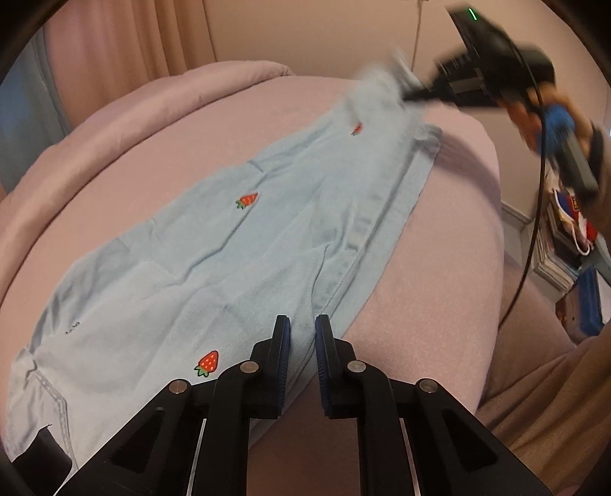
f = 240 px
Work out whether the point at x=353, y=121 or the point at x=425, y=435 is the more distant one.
The point at x=353, y=121
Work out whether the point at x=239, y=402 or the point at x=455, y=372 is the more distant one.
The point at x=455, y=372
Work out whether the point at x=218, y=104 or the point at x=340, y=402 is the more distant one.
The point at x=218, y=104
